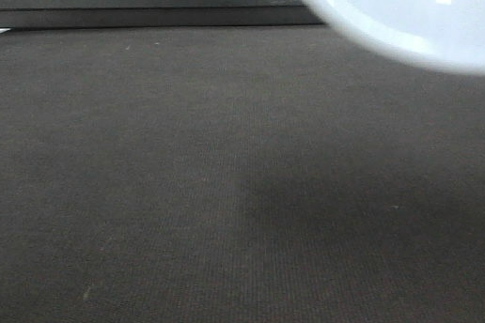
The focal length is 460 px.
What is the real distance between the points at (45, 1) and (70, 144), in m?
0.715
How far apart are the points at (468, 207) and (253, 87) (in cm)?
35.6
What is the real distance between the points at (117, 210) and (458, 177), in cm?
27.8
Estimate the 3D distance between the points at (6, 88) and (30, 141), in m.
0.233
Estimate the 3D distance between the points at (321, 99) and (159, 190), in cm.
28.2
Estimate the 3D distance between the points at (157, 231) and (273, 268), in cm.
9.0
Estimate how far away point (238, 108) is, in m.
0.560
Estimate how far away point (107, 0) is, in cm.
103.1
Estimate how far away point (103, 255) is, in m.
0.301
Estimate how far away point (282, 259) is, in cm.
29.4
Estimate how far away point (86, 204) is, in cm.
35.9
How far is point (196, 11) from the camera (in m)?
1.038
